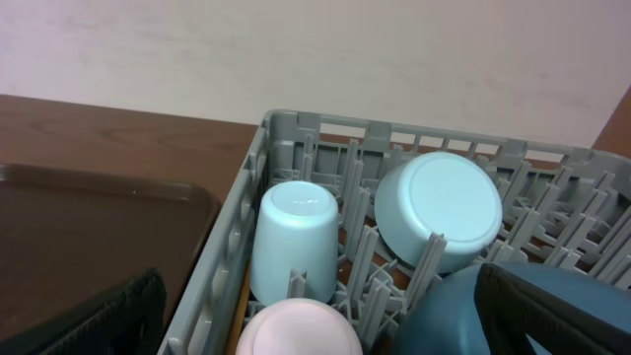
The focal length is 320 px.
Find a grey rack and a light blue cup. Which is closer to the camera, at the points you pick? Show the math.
Grey rack: pixel (566, 201), depth ≈ 44.9 cm
Light blue cup: pixel (297, 226), depth ≈ 21.7 cm
Comparison: 21.7 < 44.9
Closer: light blue cup
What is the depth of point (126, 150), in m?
0.477
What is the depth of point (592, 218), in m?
0.376
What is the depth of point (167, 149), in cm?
49.5
